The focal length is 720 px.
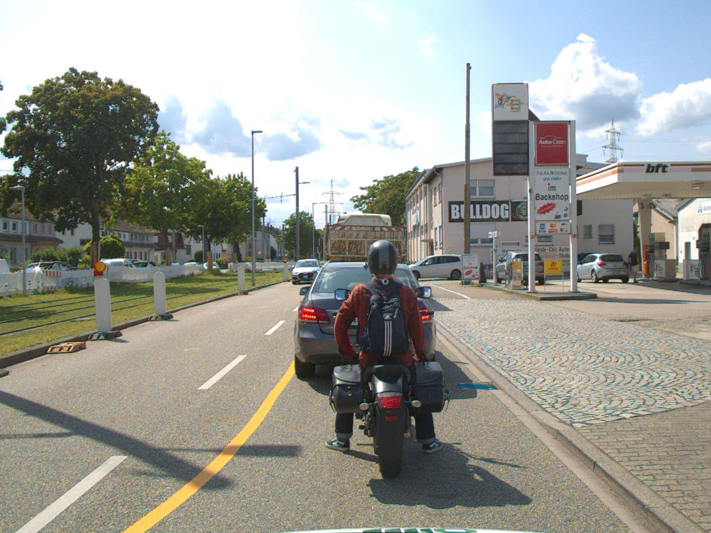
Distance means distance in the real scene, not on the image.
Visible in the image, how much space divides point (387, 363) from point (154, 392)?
169 inches

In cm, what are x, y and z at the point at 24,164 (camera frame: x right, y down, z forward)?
(-1823, -539, 4023)

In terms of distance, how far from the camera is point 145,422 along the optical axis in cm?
693

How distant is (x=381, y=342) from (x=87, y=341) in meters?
11.1

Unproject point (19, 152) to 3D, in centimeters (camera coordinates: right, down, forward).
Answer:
(-1842, -595, 4003)

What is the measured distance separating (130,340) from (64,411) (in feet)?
23.7

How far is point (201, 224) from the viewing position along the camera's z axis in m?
73.9

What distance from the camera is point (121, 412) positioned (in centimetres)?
748

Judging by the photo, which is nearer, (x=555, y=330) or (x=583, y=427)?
(x=583, y=427)

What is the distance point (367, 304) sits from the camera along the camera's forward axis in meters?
5.42

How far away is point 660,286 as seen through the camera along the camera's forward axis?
30.5 meters

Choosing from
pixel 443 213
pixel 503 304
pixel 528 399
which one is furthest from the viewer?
pixel 443 213

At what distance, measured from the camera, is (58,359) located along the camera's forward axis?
1206 centimetres

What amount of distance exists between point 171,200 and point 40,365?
1829 inches

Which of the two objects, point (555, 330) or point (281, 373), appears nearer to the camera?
point (281, 373)

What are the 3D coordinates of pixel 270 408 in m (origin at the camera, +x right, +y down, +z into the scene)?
(-0.89, 1.41, 7.54)

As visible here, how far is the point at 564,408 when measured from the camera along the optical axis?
23.7ft

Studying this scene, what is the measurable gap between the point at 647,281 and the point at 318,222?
1900cm

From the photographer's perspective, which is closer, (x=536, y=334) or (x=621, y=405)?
(x=621, y=405)

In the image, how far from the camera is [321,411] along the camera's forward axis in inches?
286

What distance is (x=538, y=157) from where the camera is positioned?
26.0 m

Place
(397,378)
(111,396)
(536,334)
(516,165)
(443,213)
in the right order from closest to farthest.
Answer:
(397,378), (111,396), (536,334), (516,165), (443,213)

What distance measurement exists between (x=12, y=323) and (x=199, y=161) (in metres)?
44.4
